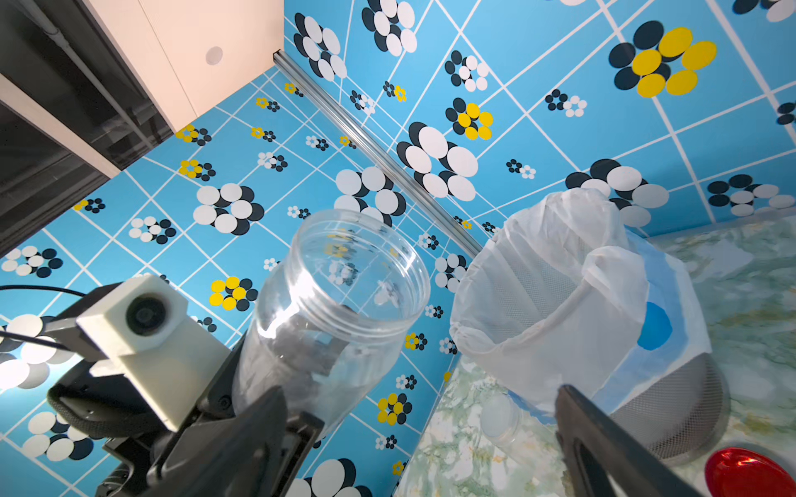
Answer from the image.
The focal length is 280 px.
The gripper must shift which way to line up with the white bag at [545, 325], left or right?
Confirmed: right.
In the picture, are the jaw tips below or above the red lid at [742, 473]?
In the picture, the jaw tips are above the red lid at [742, 473].
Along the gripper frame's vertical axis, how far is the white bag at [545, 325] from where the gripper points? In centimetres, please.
In the gripper's frame, the vertical correction needed to align with the white bag at [545, 325] is 8.4 centimetres down.
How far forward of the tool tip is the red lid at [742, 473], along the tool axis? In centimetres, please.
Close to 9.3 centimetres.
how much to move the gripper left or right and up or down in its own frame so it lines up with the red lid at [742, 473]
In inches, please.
To center the red lid at [742, 473] on the tool axis, the gripper moves 13.0 inches to the right and 9.2 inches down.
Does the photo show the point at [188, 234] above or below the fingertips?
In the photo, the point at [188, 234] is above the fingertips.
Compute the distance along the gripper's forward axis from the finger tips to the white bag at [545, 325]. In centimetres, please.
I'd say 13.0 centimetres.
